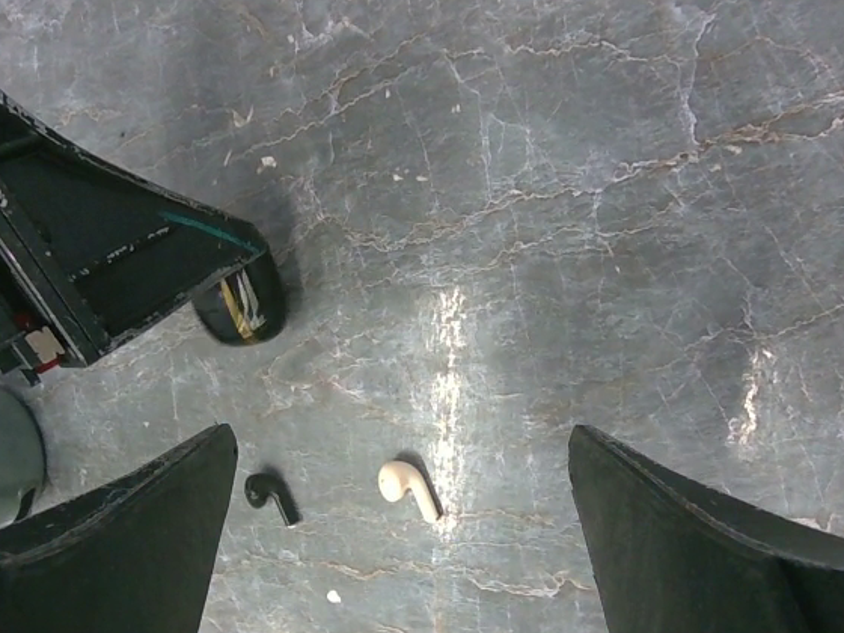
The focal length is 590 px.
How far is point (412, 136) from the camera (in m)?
0.231
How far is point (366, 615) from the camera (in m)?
0.272
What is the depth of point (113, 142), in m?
0.297
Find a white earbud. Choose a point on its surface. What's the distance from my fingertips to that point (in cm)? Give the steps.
Where the fingertips would meet: at (401, 441), depth ≈ 14.9 cm
White earbud: at (400, 477), depth ≈ 24.4 cm
Forward = object depth − fingertip depth = 24.4 − 14.9 = 9.5 cm
Right of the fingertips ≈ -0.2 cm
Down from the fingertips ≈ 2.8 cm
Total distance = √(forward² + right² + down²) = √(9.5² + (-0.2)² + 2.8²) = 9.9 cm
